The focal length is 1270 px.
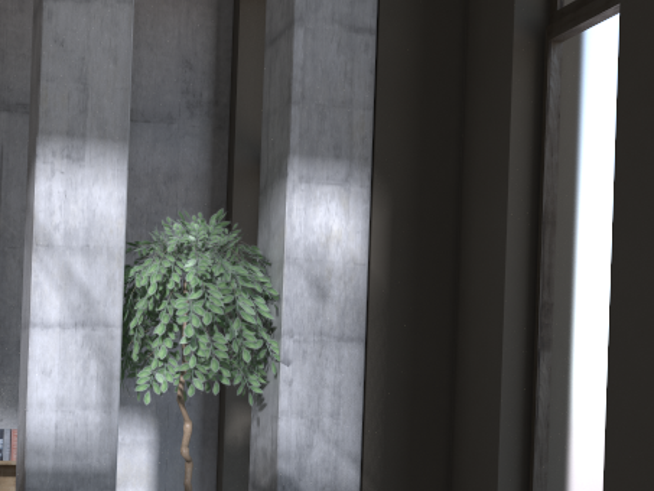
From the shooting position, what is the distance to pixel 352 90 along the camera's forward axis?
601 centimetres

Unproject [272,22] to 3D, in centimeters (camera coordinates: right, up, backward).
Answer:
(-27, 108, -631)

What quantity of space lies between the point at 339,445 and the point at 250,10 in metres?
4.38

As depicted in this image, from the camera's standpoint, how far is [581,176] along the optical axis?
5.47 m

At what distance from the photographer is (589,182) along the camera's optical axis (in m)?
5.39

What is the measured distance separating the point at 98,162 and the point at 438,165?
5.28 feet

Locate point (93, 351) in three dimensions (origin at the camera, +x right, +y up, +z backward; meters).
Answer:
(-1.03, -0.47, -5.52)

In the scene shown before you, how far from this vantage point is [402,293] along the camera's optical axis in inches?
236

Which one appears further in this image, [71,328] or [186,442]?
[186,442]

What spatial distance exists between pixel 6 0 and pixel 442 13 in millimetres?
3961

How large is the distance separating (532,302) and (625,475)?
1233 mm

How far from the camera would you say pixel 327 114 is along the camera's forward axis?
19.5ft

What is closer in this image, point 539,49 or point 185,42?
point 539,49

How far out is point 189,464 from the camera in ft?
19.2

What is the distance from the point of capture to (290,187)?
5.87 meters

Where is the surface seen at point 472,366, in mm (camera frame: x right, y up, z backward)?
(666, -557, -5846)

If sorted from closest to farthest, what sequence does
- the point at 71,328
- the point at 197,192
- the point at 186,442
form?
the point at 71,328 → the point at 186,442 → the point at 197,192

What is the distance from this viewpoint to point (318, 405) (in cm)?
582

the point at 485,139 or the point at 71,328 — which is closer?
the point at 71,328

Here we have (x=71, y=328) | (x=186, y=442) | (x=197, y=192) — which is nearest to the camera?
(x=71, y=328)

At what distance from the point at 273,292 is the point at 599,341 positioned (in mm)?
1518

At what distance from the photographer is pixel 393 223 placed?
237 inches

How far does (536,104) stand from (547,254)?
26.2 inches
